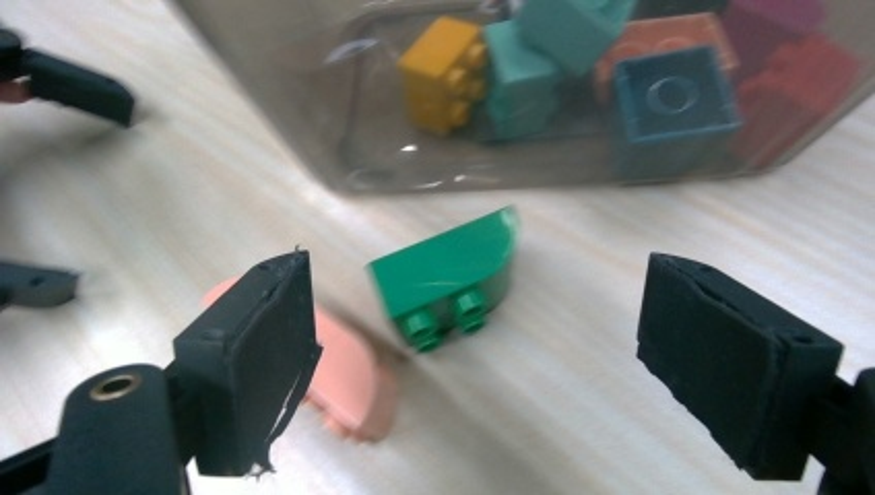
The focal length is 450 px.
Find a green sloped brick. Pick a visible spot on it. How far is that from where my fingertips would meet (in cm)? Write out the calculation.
Where the fingertips would meet: at (472, 273), depth ≈ 11.2 cm
Green sloped brick: at (448, 279), depth ≈ 13.1 cm
Ahead = object depth − fingertip depth = 13.1 − 11.2 = 1.9 cm
Right of the fingertips ≈ -0.5 cm
Down from the fingertips ≈ 0.3 cm
Total distance = √(ahead² + right² + down²) = √(1.9² + (-0.5)² + 0.3²) = 2.0 cm
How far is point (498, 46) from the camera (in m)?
0.113
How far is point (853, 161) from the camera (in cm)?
16.9
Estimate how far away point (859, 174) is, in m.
0.167
